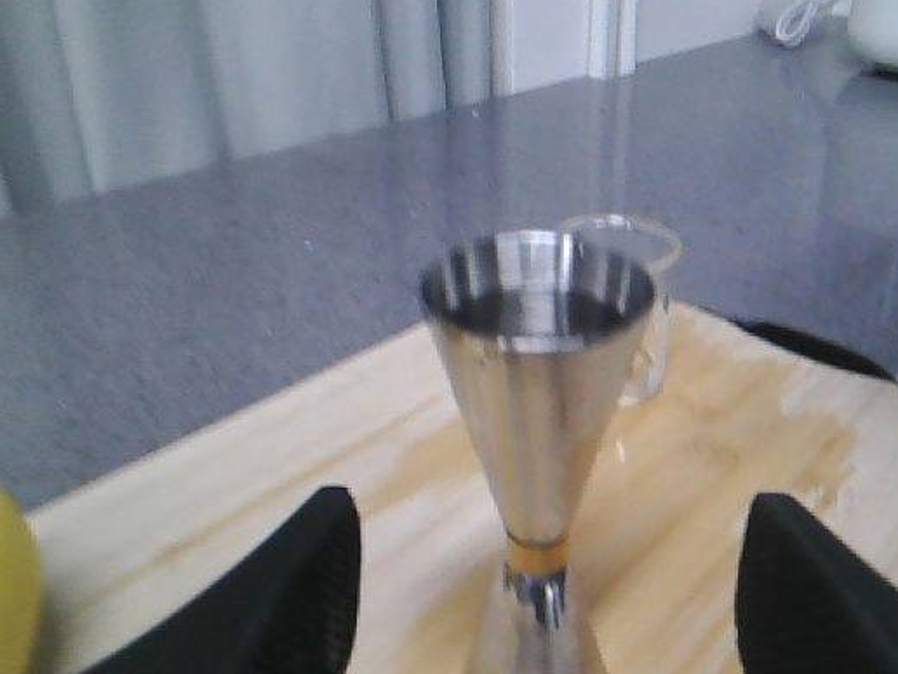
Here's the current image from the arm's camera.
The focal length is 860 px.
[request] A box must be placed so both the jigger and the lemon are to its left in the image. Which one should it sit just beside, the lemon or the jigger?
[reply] the jigger
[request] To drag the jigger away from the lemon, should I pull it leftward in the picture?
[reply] no
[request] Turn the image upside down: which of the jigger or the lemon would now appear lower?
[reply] the jigger
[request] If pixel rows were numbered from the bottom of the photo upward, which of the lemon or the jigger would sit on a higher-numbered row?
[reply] the jigger
